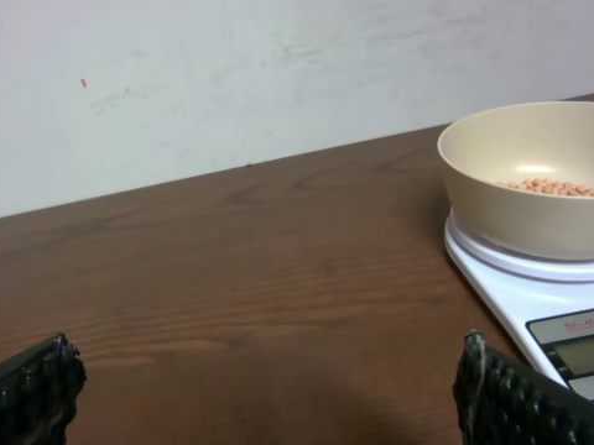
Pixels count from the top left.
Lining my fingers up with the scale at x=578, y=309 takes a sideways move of 0.200m to the right.
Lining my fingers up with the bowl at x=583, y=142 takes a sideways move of 0.263m to the right.
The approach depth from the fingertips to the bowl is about 0.262m.
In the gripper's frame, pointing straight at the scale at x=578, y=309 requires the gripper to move down.
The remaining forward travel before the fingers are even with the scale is 0.137m.
